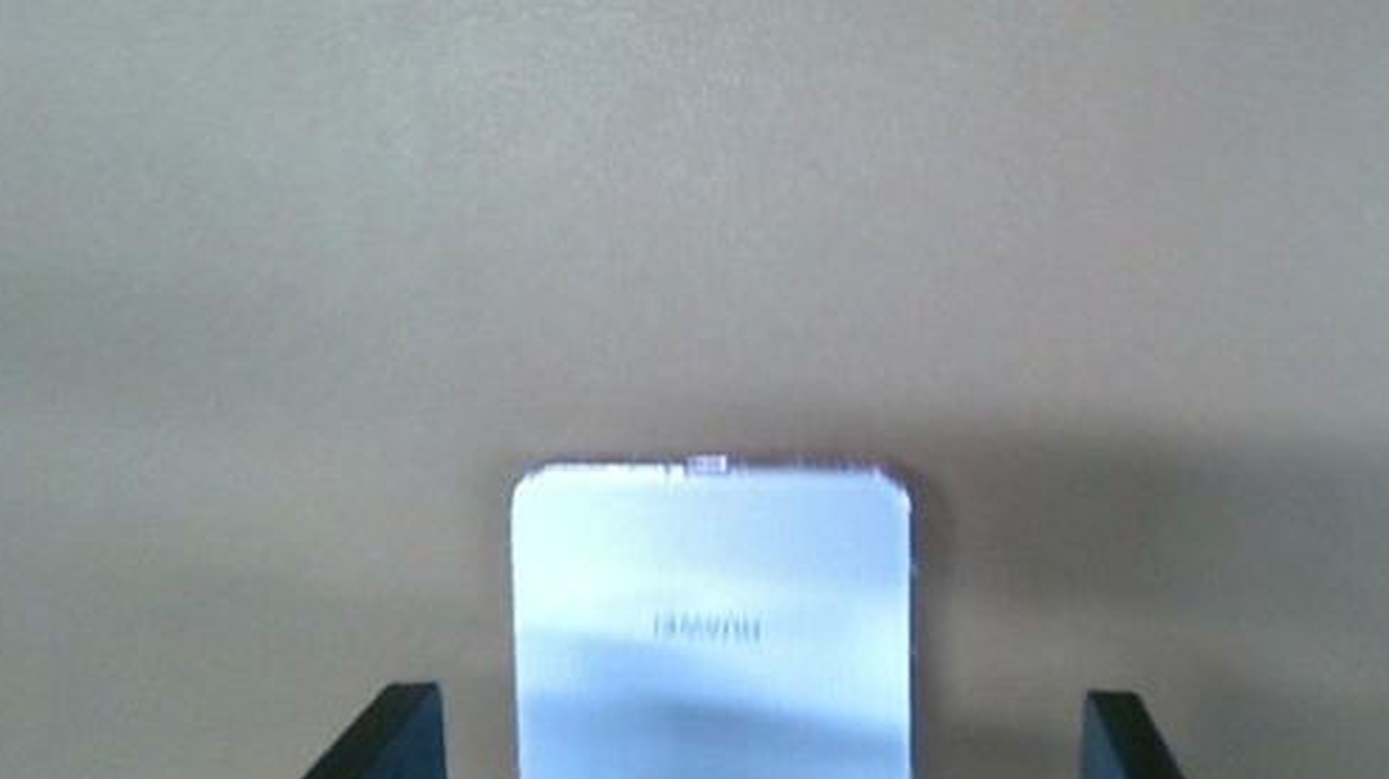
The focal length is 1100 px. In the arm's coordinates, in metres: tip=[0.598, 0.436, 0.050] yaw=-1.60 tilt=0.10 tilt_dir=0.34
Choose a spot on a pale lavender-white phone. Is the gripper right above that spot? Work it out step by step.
Pale lavender-white phone: at (715, 690)
Spot straight below the gripper: (791, 647)
Error right in the image ≈ -0.014 m
Error up in the image ≈ -0.007 m
Image right, in the arm's axes = (cos(yaw), sin(yaw)) = (cos(-1.60), sin(-1.60)) = (-0.029, -1.000)
Image up, in the arm's axes = (-sin(yaw), cos(yaw)) = (1.000, -0.029)
Move = error right × image right + error up × image up = -0.014 × (-0.029, -1.000) + (-0.007) × (1.000, -0.029) = (-0.007, 0.014) m
New position = tip + move = (0.598, 0.436) + (-0.007, 0.014) = (0.591, 0.450) m
Length of the move = √((-0.007)² + 0.014²) = 0.016 m
Lined up (within 0.02 m)? 0.016 < 0.02, so yes
